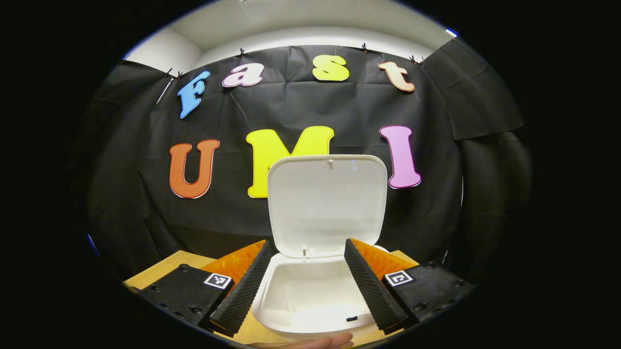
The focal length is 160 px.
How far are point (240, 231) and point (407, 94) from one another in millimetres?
1046

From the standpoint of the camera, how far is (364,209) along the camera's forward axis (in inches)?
8.53

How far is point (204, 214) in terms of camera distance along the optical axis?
47.7 centimetres

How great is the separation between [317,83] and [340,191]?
0.619m

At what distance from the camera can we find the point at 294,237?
220mm

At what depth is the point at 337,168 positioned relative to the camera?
0.207 metres

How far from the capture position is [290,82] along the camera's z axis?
1.849ft

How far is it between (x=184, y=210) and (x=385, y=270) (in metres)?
0.682

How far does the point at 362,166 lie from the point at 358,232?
11.7 centimetres

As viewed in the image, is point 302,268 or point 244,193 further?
point 244,193

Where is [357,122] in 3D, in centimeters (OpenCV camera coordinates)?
(19.2, -25.5, 56.0)

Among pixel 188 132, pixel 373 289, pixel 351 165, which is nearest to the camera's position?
pixel 373 289

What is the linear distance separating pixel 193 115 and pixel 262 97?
1.126 feet

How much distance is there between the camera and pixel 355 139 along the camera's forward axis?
551 millimetres

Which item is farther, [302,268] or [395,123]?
[395,123]

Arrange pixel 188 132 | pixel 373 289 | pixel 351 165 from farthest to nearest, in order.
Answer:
pixel 188 132
pixel 351 165
pixel 373 289

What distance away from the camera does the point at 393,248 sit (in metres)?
0.593

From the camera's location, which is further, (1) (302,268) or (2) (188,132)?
(2) (188,132)

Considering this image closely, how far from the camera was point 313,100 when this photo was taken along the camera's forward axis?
564mm

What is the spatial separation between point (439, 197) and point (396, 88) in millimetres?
642

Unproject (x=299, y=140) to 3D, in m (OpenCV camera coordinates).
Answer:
(-0.036, -0.161, 0.547)

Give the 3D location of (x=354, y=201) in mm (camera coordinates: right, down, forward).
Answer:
(65, 36, 215)

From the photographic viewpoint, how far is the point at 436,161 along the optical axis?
536 mm
